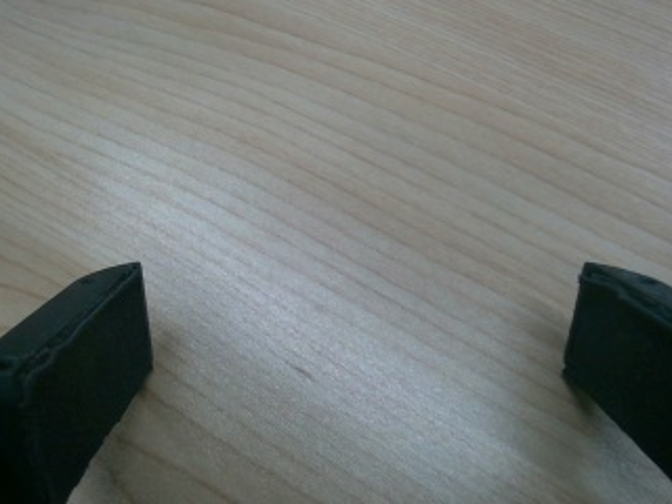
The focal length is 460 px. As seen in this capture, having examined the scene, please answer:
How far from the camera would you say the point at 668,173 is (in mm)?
123

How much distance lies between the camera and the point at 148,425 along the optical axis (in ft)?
0.298

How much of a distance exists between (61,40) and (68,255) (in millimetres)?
79

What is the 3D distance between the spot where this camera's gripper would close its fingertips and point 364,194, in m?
0.022

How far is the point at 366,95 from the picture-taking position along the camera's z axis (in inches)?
5.25

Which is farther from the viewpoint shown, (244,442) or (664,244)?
(664,244)

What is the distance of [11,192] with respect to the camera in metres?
0.115

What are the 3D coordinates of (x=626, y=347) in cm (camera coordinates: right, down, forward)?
(4.4, 1.4, 7.0)

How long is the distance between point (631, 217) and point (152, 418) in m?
0.122

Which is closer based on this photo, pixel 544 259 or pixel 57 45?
pixel 544 259

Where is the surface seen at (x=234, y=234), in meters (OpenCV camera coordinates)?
(-0.025, -0.004, 0.111)

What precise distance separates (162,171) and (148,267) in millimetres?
28

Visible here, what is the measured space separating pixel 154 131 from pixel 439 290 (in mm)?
88

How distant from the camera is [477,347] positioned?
100 mm

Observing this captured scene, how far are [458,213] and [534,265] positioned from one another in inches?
0.85

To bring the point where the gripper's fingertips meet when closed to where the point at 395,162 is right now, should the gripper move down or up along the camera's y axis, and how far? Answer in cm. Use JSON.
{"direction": "up", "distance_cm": 3.0}

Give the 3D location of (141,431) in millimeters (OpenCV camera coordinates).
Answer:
(-39, 36, 90)

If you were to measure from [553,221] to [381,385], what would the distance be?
0.060 metres

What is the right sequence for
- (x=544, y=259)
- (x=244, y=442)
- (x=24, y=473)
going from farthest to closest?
(x=544, y=259)
(x=244, y=442)
(x=24, y=473)

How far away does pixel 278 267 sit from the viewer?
10.8 cm

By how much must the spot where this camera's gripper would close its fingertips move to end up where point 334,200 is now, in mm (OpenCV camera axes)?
(-5, -20, 4)

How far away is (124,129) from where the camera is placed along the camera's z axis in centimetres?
12.5

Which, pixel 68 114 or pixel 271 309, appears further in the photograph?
pixel 68 114

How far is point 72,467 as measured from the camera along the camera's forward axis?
6.2 centimetres

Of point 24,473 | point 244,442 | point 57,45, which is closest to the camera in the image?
point 24,473

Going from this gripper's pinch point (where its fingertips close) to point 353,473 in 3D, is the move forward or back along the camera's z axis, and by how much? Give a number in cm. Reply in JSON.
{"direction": "back", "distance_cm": 2.4}

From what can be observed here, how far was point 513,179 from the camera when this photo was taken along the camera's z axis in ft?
0.397
